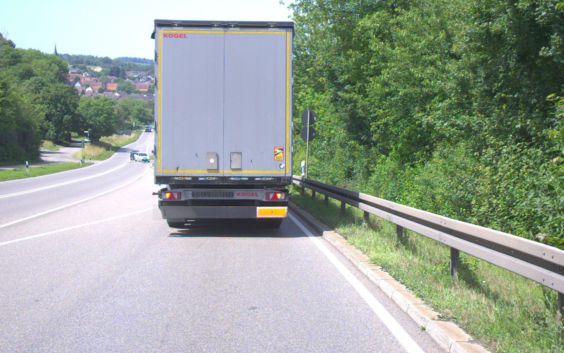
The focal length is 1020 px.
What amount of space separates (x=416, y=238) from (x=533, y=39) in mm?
3579

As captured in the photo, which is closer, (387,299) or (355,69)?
(387,299)

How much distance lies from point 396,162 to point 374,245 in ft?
54.4

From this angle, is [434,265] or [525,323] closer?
[525,323]

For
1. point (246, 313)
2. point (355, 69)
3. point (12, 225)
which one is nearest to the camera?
point (246, 313)

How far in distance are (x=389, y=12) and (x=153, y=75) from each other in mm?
14980

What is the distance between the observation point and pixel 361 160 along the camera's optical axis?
130 ft

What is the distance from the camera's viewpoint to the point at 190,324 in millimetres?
9128

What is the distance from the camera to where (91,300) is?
418 inches

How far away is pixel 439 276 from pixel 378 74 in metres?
21.9

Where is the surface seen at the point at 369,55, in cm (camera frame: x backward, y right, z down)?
(-3267, 282, -388)

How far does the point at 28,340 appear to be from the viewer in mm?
8258

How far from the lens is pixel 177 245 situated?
1703 centimetres

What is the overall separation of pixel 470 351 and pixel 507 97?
40.9ft

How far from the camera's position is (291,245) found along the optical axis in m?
17.4

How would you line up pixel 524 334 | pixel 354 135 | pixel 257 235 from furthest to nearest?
pixel 354 135 > pixel 257 235 > pixel 524 334

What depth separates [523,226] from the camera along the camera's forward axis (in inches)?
661

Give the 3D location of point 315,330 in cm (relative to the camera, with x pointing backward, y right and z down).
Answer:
(-896, 29, 135)

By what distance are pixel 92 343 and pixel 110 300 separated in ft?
8.07

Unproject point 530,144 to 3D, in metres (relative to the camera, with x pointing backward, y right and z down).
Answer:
(-17.08, 4.18, -0.53)

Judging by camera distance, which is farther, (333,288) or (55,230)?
(55,230)

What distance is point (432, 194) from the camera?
83.0 feet

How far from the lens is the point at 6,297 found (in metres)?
10.8
